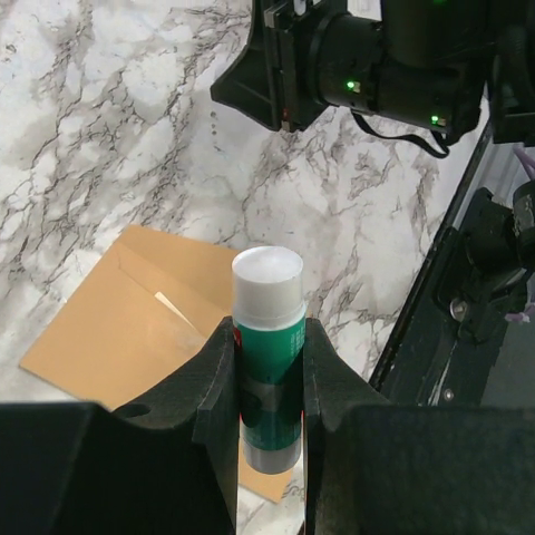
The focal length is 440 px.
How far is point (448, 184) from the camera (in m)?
0.56
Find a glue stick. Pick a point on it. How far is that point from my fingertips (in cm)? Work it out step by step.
Where the fingertips would meet: pixel (274, 328), depth ≈ 14.9 cm
Glue stick: pixel (270, 305), depth ≈ 10.5 cm
Ahead = object depth - fingertip depth = 10.5 - 14.9 = -4.4 cm
Right of the fingertips ≈ 0.1 cm
Down from the fingertips ≈ -1.1 cm
Straight-line distance = sqrt(ahead^2 + right^2 + down^2) = sqrt((-4.4)^2 + 0.1^2 + (-1.1)^2) = 4.5 cm
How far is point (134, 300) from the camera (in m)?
0.34
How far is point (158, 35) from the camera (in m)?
0.41
